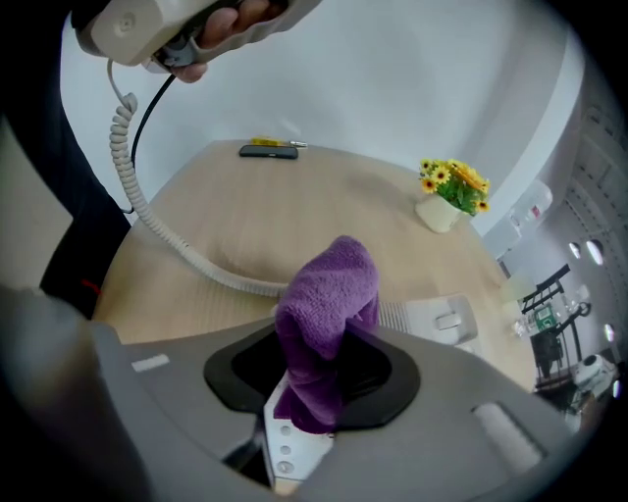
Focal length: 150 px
Point [322, 281] sits 9.0cm from the camera.
Given point [302, 311] and point [187, 277], the farther one from the lens is point [187, 277].
The distance from point [187, 277] to point [366, 118] is 69.9cm.
Of point [352, 293] and point [366, 118], the one sitting further away is point [366, 118].
Point [255, 274] has a depth from the camera of 17.0cm.
